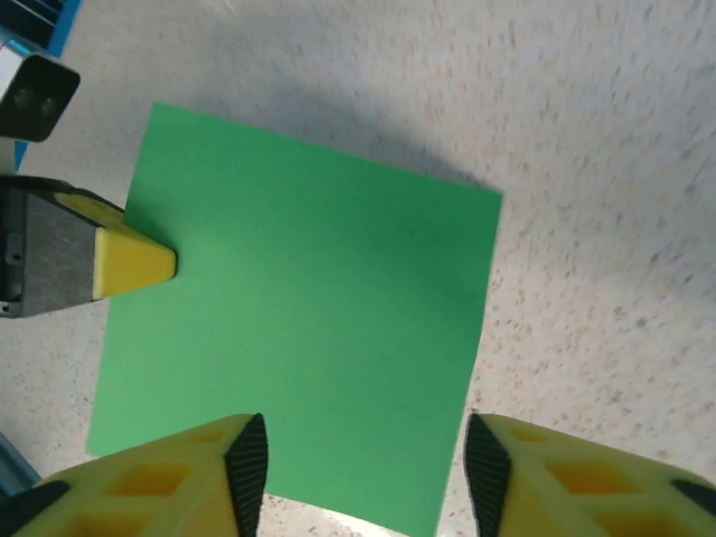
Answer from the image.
Measured from the camera, the spot at 387,269 is 0.221 m away.
Measured point to point, the sheet seen at 302,324 and the spot at 338,432 are 0.058 m apart.
The estimated depth of the sheet seen at 302,324 from the camera is 0.223 m.
The actual distance between the spot at 559,457 and the spot at 585,422 is close to 0.163 m.
